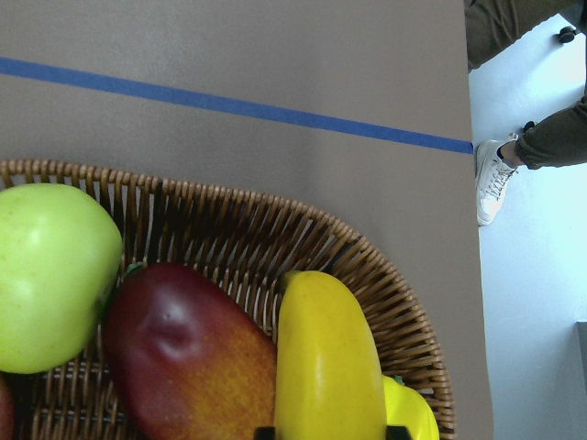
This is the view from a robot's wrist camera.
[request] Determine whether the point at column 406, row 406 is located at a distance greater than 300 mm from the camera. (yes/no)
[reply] No.
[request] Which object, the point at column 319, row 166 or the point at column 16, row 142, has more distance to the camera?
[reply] The point at column 319, row 166.
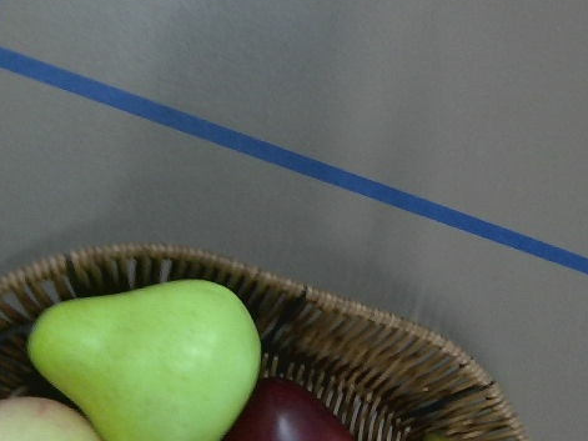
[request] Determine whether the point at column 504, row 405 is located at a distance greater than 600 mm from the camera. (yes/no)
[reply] No.
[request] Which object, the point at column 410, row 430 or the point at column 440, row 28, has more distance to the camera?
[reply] The point at column 440, row 28.
